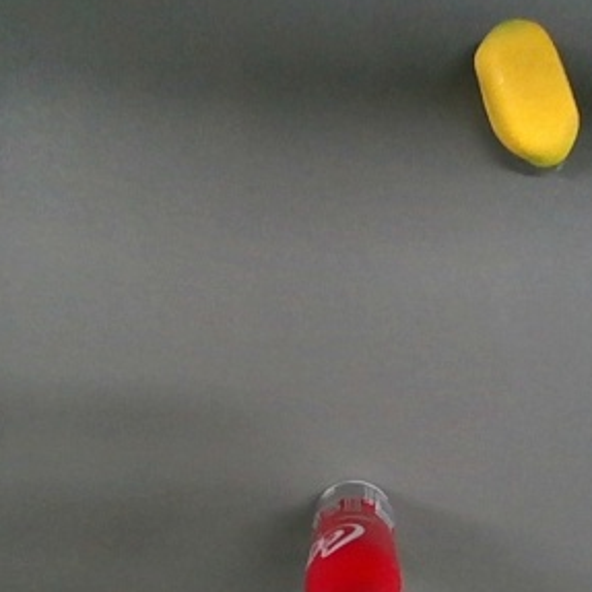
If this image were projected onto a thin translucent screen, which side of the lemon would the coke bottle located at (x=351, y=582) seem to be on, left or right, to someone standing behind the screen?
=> Right
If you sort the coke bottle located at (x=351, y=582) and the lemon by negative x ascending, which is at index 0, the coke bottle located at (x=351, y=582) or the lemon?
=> The lemon
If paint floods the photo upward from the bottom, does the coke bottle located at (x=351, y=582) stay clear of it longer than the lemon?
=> No
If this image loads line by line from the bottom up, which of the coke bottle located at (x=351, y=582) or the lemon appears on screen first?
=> The coke bottle
